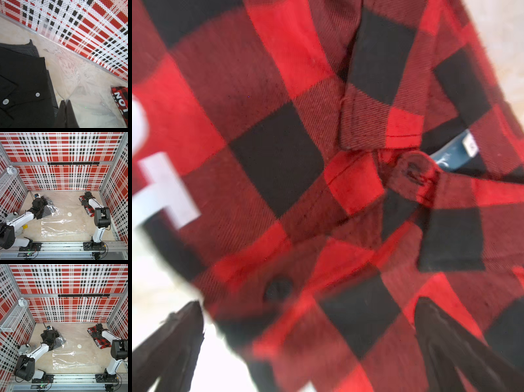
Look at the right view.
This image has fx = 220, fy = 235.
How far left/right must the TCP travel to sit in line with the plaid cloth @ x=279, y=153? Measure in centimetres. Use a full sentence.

To be in line with the plaid cloth @ x=279, y=153, the fingertips should slide 1.4 cm to the left.

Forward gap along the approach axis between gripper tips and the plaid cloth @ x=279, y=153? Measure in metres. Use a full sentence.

Measured along the approach axis, the fingertips are short of the plaid cloth @ x=279, y=153 by 0.044 m.

